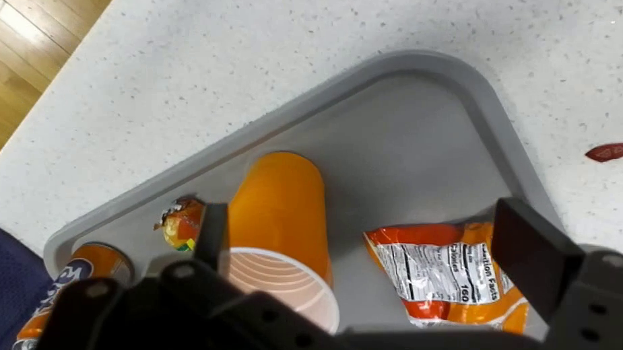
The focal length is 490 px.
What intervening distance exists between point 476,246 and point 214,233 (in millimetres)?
279

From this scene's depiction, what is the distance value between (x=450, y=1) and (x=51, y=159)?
0.322 meters

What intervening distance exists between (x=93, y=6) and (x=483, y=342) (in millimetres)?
1281

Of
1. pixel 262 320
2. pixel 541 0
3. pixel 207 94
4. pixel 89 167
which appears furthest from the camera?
pixel 89 167

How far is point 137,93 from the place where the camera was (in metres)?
0.344

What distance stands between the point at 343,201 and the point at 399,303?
11.6 centimetres

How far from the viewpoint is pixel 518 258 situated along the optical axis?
0.496ft

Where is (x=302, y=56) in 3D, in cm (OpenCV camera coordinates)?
(-0.6, -7.5, 31.5)

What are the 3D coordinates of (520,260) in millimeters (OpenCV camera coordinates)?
(60, 25, 149)

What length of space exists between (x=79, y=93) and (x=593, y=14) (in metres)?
0.333

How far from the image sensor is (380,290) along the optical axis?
16.49 inches

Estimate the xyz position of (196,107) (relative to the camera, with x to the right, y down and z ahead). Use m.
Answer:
(-0.082, -0.048, 0.345)

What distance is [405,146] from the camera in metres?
0.340

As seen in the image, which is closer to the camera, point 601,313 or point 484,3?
point 601,313

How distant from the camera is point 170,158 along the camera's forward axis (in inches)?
14.68

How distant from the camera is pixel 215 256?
0.125 m

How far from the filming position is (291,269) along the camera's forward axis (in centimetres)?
25.5

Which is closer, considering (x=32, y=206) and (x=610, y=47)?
(x=610, y=47)

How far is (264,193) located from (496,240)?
163 millimetres

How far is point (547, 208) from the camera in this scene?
355 mm

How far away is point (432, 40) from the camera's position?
0.299m

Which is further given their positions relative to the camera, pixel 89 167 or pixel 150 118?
pixel 89 167

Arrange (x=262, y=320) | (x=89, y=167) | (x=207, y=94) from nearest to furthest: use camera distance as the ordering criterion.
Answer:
1. (x=262, y=320)
2. (x=207, y=94)
3. (x=89, y=167)
